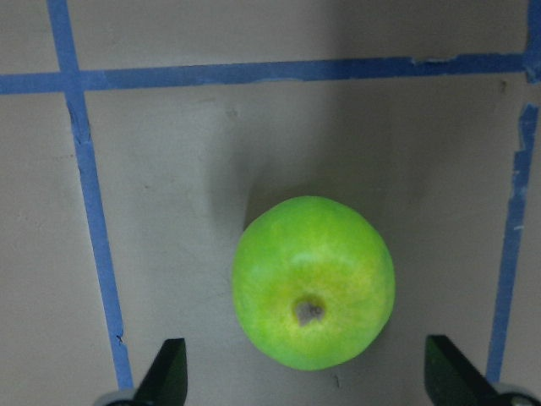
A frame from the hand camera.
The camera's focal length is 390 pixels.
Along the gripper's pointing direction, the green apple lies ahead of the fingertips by 1.0 cm.
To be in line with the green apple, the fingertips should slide 0.5 cm right.
